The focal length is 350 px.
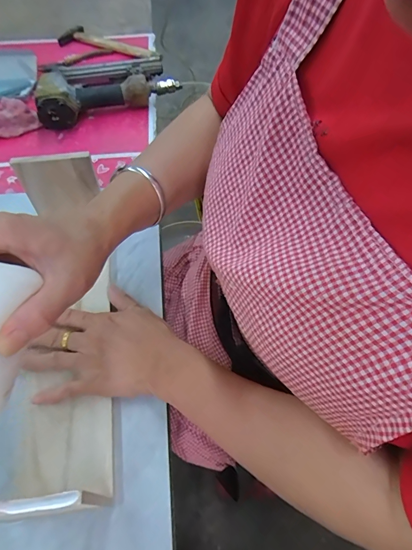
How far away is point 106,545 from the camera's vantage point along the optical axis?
30.5cm

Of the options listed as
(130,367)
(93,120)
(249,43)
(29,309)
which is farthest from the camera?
(93,120)

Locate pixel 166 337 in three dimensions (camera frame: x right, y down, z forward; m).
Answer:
(-0.040, 0.062, 0.351)

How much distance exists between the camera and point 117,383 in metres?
0.346

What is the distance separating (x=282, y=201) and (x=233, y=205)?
40 millimetres

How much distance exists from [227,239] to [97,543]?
11.14 inches

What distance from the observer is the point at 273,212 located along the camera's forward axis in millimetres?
232

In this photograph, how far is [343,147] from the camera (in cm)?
18.7

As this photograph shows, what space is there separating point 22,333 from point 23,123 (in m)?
0.534

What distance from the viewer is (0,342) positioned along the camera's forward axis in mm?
203

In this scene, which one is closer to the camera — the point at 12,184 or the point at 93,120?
the point at 12,184

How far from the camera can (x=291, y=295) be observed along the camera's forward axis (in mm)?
196

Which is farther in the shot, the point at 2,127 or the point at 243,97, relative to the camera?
the point at 2,127

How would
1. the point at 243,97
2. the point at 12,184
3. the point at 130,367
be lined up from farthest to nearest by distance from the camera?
the point at 12,184 > the point at 130,367 > the point at 243,97

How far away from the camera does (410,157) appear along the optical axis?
0.160 metres

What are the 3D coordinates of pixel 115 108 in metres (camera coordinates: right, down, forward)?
(-0.166, -0.306, 0.631)

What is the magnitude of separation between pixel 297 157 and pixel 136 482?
31.5 centimetres

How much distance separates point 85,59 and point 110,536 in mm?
819

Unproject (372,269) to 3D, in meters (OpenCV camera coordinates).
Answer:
(0.079, -0.003, 0.170)

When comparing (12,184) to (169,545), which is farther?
(12,184)

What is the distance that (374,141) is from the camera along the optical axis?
172mm

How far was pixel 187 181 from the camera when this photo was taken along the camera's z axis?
340mm

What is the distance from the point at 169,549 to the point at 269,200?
0.994ft
